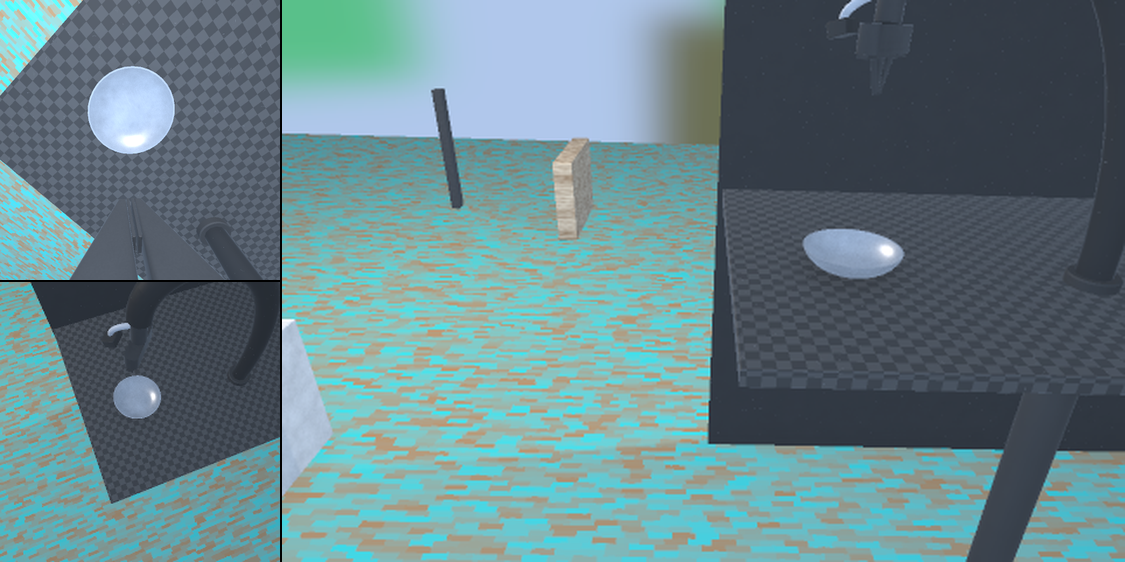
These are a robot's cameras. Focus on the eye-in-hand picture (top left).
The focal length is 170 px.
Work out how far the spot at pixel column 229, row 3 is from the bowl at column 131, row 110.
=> 27.2 cm
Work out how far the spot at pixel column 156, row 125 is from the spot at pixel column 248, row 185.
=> 30.7 cm
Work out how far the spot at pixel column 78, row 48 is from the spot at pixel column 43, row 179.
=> 32.8 cm
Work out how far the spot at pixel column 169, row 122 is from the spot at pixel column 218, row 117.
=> 13.2 cm
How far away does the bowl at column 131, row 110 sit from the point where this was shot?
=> 38.7 cm
